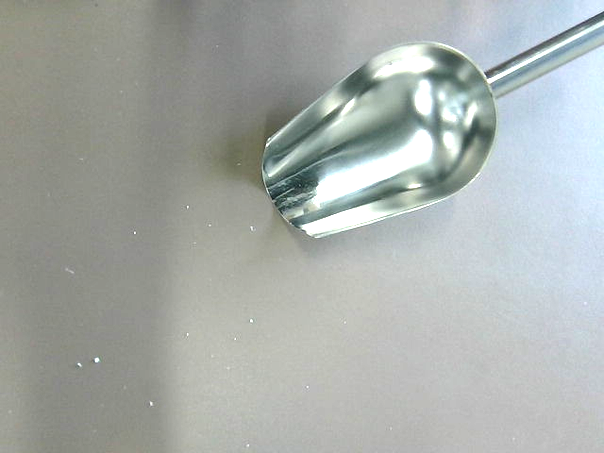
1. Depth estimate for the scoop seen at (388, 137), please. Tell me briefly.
Its depth is about 27.4 cm.
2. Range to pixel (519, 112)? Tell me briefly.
It's roughly 31.4 cm from the lens.
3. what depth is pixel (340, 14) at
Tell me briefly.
Somewhere near 29.3 cm.
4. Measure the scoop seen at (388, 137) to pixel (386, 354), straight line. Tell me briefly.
Roughly 15.1 cm.
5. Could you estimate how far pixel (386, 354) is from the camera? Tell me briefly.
Approximately 30.9 cm.
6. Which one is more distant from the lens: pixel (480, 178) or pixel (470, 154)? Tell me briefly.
Pixel (480, 178) is further away.
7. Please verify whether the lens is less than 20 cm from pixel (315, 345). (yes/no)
No.
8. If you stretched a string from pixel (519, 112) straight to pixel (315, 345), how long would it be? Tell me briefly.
22.1 cm
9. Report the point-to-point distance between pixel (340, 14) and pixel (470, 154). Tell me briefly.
Looks like 12.7 cm.
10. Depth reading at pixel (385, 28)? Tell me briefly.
Maybe 29.8 cm.
